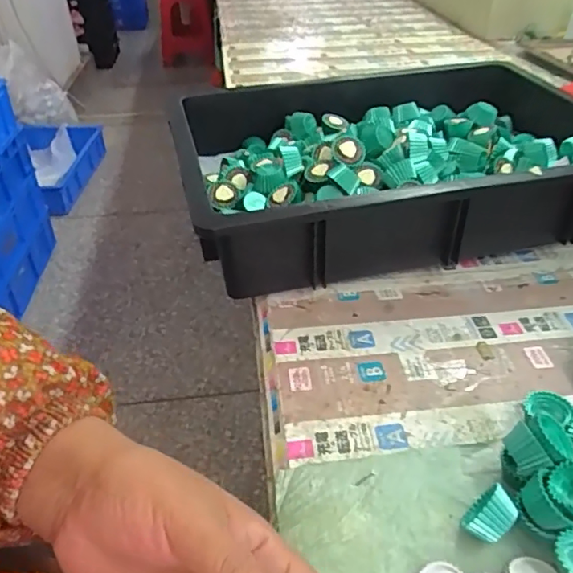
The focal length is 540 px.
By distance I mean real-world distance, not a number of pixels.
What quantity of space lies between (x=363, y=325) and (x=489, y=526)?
19.2cm

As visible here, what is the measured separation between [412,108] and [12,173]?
1.473 metres

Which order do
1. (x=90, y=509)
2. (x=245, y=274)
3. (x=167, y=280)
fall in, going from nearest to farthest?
(x=90, y=509) → (x=245, y=274) → (x=167, y=280)

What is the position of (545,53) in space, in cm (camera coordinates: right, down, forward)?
(54.6, -49.1, 111.7)

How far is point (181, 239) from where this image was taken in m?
2.040

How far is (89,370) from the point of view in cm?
31.5

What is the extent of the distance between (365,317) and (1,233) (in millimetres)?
1373

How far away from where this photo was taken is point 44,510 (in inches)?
10.41

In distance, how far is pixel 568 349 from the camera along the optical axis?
42.3cm

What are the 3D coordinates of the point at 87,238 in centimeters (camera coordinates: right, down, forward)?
(-75.4, -18.3, 207.5)

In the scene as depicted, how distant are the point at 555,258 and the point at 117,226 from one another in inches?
73.43

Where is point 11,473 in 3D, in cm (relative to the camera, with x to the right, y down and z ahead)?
(-13.5, 9.2, 26.8)

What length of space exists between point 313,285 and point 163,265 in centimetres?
153.9

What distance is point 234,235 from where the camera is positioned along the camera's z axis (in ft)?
1.324

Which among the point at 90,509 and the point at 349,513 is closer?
the point at 90,509

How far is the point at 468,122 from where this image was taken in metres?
0.629

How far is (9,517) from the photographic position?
271 mm

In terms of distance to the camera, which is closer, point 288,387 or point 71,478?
point 71,478

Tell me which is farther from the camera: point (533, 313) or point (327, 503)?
point (533, 313)

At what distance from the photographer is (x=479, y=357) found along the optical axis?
1.371ft

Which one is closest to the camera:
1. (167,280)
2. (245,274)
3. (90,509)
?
(90,509)

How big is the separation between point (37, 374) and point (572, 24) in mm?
1442

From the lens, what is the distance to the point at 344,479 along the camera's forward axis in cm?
33.2
